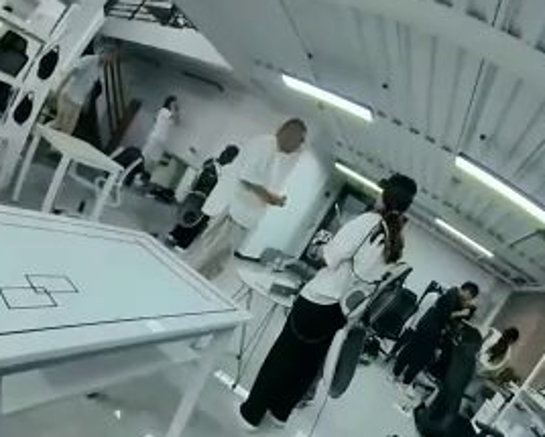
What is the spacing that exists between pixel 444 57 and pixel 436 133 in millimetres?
1214

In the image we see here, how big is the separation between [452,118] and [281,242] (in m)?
3.41

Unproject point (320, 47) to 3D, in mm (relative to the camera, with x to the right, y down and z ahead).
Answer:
(430, -1905, 3409)

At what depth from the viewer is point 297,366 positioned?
1517 millimetres

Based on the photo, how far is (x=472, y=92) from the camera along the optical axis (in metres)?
2.30

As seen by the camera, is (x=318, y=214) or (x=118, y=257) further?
(x=318, y=214)

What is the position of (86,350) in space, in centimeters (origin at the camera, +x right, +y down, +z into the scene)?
(-33.4, 20.1, 49.2)

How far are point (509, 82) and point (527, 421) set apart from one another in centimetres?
257.5

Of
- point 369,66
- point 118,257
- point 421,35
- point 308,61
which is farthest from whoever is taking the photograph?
point 308,61

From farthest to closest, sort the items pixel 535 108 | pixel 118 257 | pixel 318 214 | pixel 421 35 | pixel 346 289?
pixel 318 214
pixel 421 35
pixel 535 108
pixel 346 289
pixel 118 257

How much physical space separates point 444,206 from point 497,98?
2.72 metres

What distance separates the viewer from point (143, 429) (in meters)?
1.18

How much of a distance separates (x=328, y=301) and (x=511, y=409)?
1.96 m

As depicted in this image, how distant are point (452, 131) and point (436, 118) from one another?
219 millimetres

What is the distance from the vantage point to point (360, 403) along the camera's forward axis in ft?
7.66

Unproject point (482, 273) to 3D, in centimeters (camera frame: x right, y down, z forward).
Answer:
(343.0, 74.0, 424.0)

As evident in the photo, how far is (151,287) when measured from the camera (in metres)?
0.85

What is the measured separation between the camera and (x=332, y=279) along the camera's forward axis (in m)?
1.52

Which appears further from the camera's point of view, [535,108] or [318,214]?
[318,214]

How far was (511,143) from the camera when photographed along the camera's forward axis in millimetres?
2402

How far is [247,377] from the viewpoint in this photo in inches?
78.33

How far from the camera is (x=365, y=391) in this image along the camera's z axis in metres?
2.63

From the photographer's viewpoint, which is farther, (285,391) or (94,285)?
(285,391)
